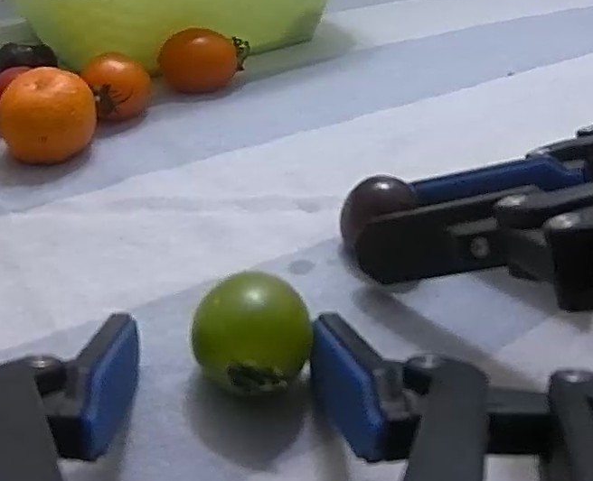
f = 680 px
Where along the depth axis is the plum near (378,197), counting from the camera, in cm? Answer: 20 centimeters
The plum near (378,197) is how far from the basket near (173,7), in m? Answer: 0.15 meters
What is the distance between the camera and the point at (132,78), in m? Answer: 0.27 meters
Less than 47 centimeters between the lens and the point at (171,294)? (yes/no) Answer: yes
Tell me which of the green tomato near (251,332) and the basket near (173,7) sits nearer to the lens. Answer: the green tomato
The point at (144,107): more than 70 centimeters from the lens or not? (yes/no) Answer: no
